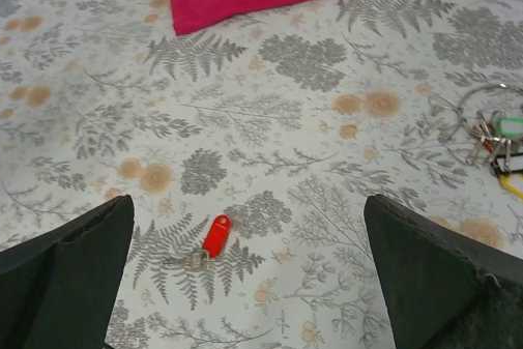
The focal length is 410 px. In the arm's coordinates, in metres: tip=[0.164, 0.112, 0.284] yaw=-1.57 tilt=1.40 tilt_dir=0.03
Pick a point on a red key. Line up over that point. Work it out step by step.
Red key: pixel (222, 225)
Where the gripper would land: (313, 314)
Error right in the image ≈ -0.091 m
Error up in the image ≈ 0.093 m
Image right, in the arm's axes = (cos(yaw), sin(yaw)) = (cos(-1.57), sin(-1.57)) = (0.001, -1.000)
Image up, in the arm's axes = (-sin(yaw), cos(yaw)) = (1.000, 0.001)
Move = error right * image right + error up * image up = -0.091 * (0.001, -1.000) + 0.093 * (1.000, 0.001) = (0.093, 0.091) m
New position = tip + move = (0.164, 0.112) + (0.093, 0.091) = (0.257, 0.203) m
Distance to move = sqrt(0.093^2 + 0.091^2) = 0.130 m
Lined up to begin with (within 0.02 m)? 0.130 >= 0.02, so no
